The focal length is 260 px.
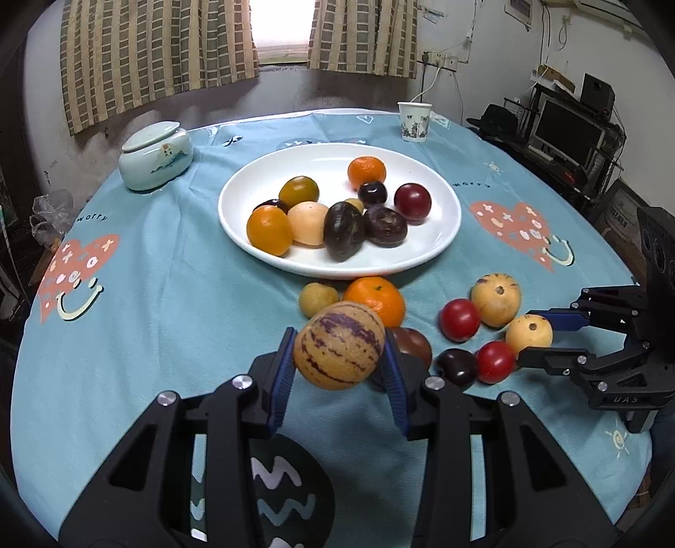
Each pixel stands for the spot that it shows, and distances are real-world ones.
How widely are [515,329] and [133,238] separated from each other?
1.256ft

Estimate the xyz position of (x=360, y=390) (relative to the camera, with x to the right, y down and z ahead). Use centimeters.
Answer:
(1.4, 7.7, 14.9)

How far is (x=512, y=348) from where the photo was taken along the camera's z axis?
149 mm

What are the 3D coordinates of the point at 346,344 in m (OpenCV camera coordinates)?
(0.003, 0.028, 0.093)

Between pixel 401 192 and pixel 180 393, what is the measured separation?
25.8 cm

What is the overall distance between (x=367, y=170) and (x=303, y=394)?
0.776 ft

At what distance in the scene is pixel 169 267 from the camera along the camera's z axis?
208 mm

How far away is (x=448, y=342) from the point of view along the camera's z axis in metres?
0.175

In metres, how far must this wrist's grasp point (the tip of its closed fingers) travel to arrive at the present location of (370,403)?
0.055

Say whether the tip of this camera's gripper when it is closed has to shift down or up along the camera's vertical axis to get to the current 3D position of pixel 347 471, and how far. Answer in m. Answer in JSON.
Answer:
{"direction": "down", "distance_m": 0.079}

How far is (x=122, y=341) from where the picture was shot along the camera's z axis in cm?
14.8

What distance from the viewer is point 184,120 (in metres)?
0.807

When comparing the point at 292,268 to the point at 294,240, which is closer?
the point at 292,268

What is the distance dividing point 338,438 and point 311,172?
303 millimetres

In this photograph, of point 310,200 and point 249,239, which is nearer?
point 249,239

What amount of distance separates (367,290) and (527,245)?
0.796 feet

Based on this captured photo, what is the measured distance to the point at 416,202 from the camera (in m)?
0.244

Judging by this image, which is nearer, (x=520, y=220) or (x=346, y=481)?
(x=346, y=481)

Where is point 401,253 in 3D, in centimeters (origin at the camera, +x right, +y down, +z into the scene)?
(5.8, -1.3, 22.8)

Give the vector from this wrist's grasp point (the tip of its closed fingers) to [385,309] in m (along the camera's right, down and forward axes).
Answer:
(0.031, -0.008, 0.031)

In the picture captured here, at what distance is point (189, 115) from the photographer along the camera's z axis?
31.62 inches

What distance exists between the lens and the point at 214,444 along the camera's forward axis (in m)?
0.049

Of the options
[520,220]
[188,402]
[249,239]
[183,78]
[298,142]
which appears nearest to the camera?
[188,402]

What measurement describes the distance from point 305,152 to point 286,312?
24.2 cm

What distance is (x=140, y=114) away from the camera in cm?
69.6

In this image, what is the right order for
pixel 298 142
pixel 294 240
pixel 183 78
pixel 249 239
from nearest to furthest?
pixel 249 239
pixel 294 240
pixel 298 142
pixel 183 78

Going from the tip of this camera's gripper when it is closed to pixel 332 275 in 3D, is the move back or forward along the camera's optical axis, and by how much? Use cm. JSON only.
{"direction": "forward", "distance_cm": 4.7}
